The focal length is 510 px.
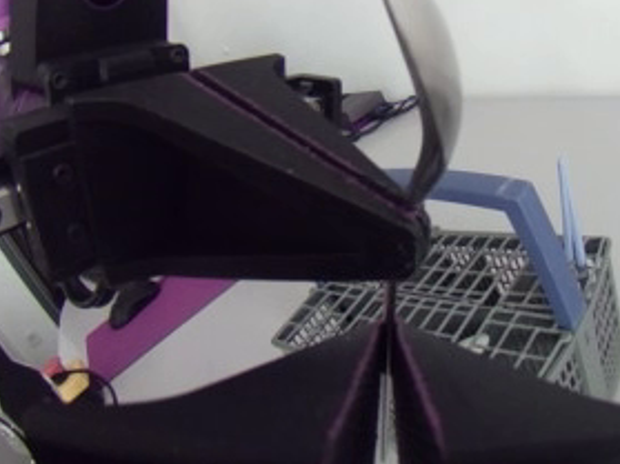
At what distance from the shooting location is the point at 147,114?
0.333ft

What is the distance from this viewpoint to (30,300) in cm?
264.5

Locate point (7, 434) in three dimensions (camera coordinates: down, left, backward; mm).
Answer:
(220, 337, -449)

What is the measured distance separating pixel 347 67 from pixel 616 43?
0.825m

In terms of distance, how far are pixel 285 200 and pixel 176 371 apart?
639 mm

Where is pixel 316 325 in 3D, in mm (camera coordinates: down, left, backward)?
(72, -4, -386)

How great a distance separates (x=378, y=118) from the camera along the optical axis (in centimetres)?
116.5

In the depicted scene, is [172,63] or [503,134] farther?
[503,134]

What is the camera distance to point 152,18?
14.8 centimetres

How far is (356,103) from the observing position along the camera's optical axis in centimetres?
120.4

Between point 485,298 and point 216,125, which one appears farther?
point 485,298

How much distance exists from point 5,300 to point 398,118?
258.1 cm

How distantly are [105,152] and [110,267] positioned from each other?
2.8 centimetres

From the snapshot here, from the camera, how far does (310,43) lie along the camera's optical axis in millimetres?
1445

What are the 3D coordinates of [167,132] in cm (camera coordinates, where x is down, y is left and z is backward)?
(-2.0, 3.0, -10.1)

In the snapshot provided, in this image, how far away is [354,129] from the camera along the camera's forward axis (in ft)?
3.857

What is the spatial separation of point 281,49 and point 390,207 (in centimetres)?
166.3

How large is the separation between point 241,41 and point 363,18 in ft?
2.790

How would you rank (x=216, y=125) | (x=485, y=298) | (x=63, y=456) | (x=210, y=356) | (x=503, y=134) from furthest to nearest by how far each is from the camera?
1. (x=503, y=134)
2. (x=210, y=356)
3. (x=485, y=298)
4. (x=216, y=125)
5. (x=63, y=456)

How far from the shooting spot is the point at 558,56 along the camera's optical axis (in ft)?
2.459

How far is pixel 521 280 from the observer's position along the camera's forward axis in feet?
0.981

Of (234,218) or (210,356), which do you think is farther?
(210,356)

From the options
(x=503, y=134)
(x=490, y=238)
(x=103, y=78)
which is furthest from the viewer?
(x=503, y=134)
